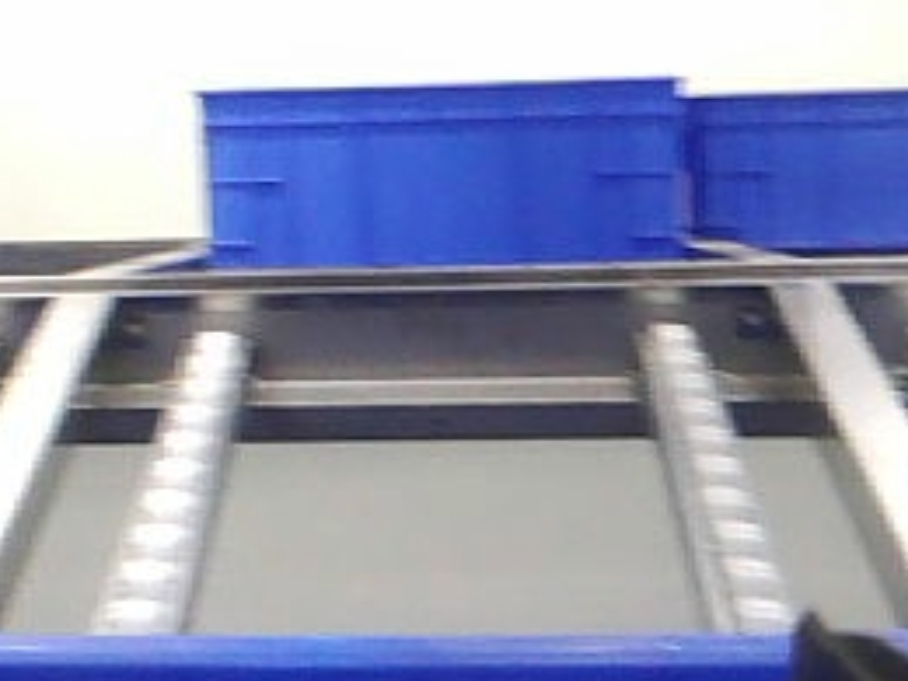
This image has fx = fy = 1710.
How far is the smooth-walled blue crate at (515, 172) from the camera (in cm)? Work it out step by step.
Real size ≈ 38.8 cm
Edge pixels: (209, 182), (677, 168)
Size in the image = sqrt((677 - 209)^2 + (182 - 168)^2) = 468 px
Distance from the camera = focal length * real size / size in the image = 1710 * 38.8 / 468 = 141.8 cm
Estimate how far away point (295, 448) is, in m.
1.09
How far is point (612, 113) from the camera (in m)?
1.40
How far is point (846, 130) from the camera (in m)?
1.62
